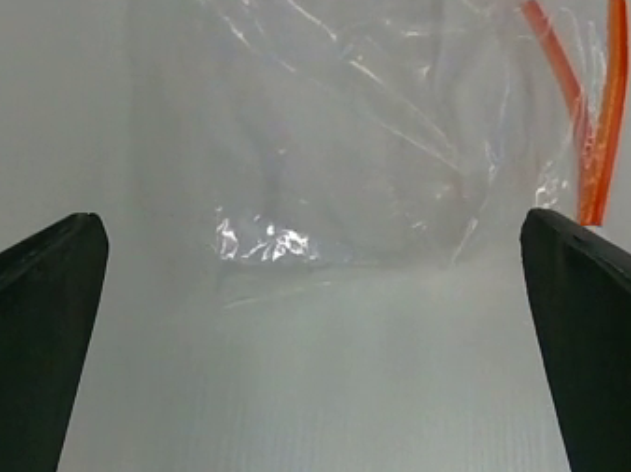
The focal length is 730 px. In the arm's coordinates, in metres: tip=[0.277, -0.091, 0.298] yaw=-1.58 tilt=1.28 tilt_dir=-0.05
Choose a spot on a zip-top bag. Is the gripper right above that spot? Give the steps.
Zip-top bag: pixel (391, 118)
Going straight down, the gripper lands at: (241, 367)
Error right in the picture ~ 0.089 m
Error up in the picture ~ 0.154 m
Picture right, in the arm's axes = (cos(yaw), sin(yaw)) = (cos(-1.58), sin(-1.58)) = (-0.009, -1.000)
Picture up, in the arm's axes = (-sin(yaw), cos(yaw)) = (1.000, -0.009)
Move = error right * picture right + error up * picture up = 0.089 * (-0.009, -1.000) + 0.154 * (1.000, -0.009) = (0.153, -0.090) m
Target = tip + move = (0.277, -0.091) + (0.153, -0.090) = (0.430, -0.181) m
Distance to move = sqrt(0.153**2 + (-0.090)**2) = 0.178 m
Lined up (within 0.02 m)? 0.178 >= 0.02, so no
